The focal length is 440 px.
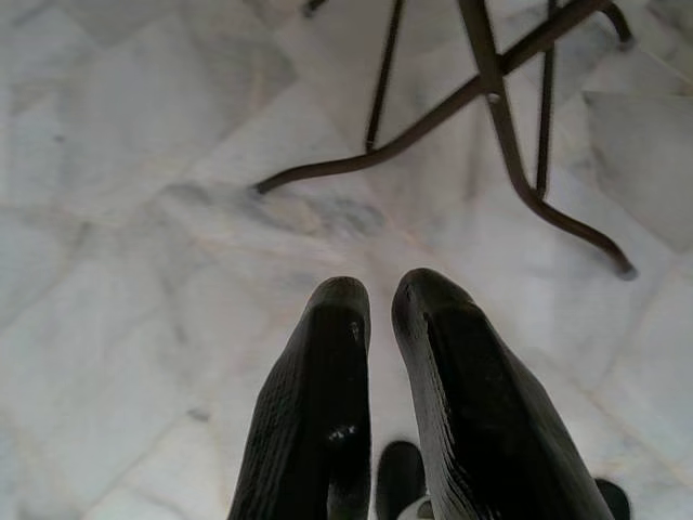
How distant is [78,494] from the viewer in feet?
2.09

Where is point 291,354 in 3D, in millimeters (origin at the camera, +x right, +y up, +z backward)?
(-10, -15, -72)

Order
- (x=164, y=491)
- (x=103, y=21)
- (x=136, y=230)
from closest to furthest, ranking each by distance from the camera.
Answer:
(x=164, y=491) < (x=136, y=230) < (x=103, y=21)

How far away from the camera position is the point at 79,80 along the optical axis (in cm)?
86.8

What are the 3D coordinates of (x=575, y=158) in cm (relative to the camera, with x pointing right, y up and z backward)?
(41.8, 18.9, -81.6)

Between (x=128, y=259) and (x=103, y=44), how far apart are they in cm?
46.4

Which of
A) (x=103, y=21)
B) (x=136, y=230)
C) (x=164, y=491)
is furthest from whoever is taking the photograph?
(x=103, y=21)

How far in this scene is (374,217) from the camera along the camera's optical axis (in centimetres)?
76.1

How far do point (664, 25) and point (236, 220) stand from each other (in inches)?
36.82

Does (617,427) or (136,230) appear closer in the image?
(617,427)

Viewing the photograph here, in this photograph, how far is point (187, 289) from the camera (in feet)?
2.42

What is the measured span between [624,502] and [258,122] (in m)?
0.85

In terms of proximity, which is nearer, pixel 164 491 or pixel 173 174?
pixel 164 491

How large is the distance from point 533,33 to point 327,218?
444mm

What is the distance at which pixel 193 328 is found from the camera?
2.331 feet

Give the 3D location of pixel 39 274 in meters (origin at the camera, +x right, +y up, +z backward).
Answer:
(-0.558, -0.025, -0.784)

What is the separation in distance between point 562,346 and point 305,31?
75.8 cm

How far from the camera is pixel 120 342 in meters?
0.71

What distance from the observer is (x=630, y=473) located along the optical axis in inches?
24.74

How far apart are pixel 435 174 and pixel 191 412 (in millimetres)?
562

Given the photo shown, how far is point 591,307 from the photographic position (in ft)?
2.31

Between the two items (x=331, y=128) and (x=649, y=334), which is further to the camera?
(x=331, y=128)

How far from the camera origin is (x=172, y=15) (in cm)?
90.7
